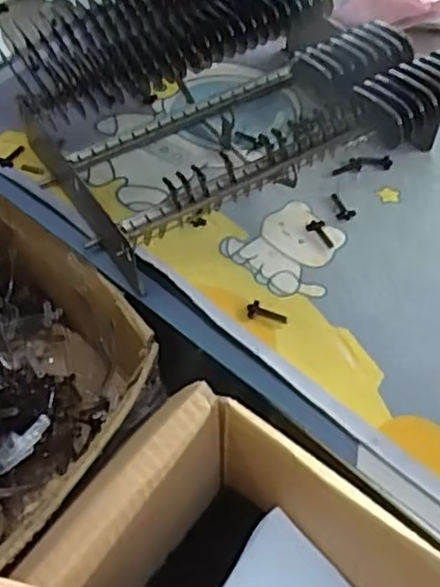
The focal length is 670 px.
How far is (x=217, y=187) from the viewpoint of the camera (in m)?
0.49

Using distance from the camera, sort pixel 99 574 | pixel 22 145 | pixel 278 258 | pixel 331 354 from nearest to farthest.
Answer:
pixel 99 574, pixel 331 354, pixel 278 258, pixel 22 145

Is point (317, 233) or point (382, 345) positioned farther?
point (317, 233)

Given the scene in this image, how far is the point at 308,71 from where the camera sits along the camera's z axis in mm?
553

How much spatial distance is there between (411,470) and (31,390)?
0.32 metres

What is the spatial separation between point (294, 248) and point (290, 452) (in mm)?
174

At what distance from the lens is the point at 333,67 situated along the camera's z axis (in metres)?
0.53

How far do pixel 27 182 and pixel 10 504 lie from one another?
25.9 cm

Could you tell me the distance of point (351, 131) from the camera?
0.54 meters

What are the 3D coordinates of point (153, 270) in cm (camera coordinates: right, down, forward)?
(-5.0, -1.7, 50.6)

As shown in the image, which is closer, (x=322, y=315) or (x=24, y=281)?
(x=322, y=315)

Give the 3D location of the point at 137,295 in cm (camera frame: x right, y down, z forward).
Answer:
(-6.2, 0.1, 50.4)

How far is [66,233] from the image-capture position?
535 millimetres

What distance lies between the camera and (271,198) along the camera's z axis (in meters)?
0.55

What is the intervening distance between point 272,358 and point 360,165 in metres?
0.22

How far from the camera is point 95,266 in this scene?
1.705 ft

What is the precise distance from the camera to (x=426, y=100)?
48.1 cm

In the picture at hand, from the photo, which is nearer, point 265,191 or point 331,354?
point 331,354

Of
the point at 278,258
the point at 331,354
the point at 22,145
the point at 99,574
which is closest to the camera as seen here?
the point at 99,574

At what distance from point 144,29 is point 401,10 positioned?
1.039ft

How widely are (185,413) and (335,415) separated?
0.10 m

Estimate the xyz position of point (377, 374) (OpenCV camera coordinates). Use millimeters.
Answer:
(105, 53, 463)

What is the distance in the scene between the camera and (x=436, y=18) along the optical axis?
72.6 cm
